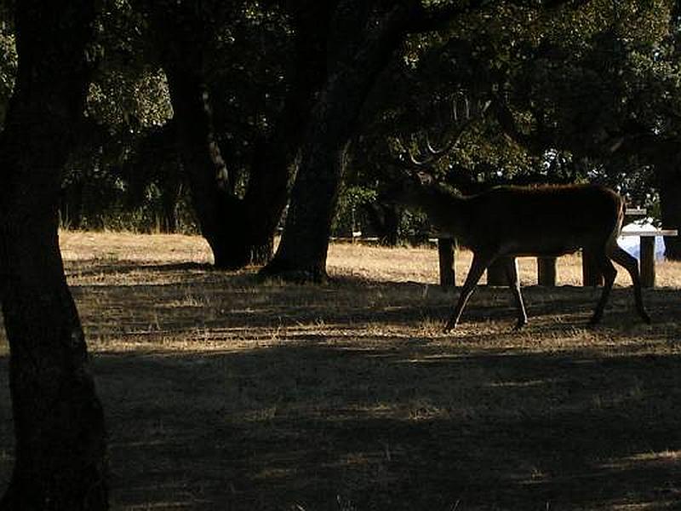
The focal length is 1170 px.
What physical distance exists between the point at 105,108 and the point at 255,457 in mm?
23821

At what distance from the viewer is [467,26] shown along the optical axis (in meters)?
19.8

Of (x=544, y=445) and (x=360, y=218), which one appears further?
(x=360, y=218)

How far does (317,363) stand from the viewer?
1043 cm

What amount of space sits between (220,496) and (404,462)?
125 cm

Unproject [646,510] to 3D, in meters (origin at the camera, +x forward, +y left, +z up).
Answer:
(6.43, -1.68, -1.40)

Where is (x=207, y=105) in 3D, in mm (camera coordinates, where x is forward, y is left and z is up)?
(20359, 2318, 2615)

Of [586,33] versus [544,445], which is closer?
[544,445]

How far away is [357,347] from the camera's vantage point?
11.3 metres

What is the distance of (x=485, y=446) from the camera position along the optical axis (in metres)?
7.67

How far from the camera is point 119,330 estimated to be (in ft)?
41.8

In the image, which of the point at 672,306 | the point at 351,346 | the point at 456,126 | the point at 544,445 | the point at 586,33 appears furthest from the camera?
the point at 586,33

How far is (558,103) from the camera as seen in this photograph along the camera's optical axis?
105 feet

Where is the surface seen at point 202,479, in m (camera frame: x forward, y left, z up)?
(7.03, 0.83, -1.34)

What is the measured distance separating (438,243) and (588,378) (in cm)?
986

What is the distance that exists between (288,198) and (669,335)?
9.68 metres

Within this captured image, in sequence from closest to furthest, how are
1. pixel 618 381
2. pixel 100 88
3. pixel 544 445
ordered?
1. pixel 544 445
2. pixel 618 381
3. pixel 100 88

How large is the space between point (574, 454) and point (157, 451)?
2.69m

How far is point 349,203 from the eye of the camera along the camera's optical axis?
5388 centimetres

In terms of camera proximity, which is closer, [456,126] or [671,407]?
[671,407]

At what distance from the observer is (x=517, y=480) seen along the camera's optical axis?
696cm

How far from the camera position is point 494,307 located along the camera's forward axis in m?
14.6

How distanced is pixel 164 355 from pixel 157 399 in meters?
1.84
